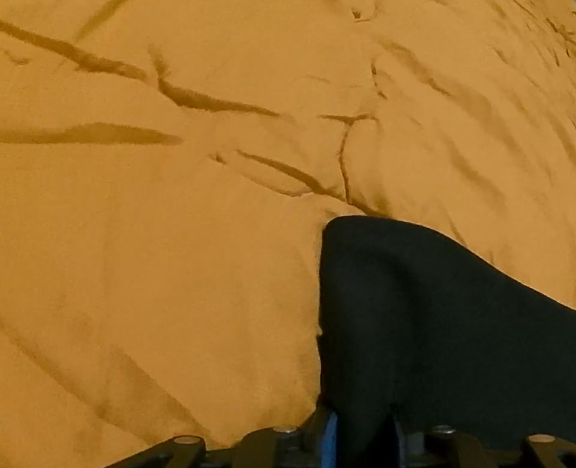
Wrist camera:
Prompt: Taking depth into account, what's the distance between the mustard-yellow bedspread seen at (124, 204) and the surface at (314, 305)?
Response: roughly 7.5cm

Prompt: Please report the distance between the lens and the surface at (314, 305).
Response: roughly 15.9cm

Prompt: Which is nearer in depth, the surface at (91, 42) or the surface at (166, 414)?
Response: the surface at (166, 414)

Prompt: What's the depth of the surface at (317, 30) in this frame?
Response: roughly 24.7cm

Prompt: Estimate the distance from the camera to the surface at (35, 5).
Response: roughly 14.1cm

